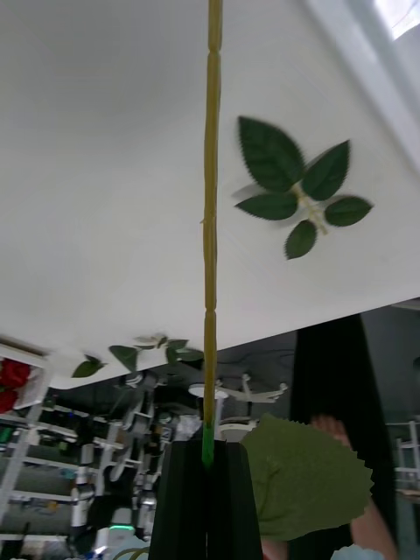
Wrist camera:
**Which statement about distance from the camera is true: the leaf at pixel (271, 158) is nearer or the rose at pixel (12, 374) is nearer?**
the leaf is nearer

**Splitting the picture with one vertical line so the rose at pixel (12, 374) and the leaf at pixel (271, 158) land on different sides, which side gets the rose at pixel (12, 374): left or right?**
left

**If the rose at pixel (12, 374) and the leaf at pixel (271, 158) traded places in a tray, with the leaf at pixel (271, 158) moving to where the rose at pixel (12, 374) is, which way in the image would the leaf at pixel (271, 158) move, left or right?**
left

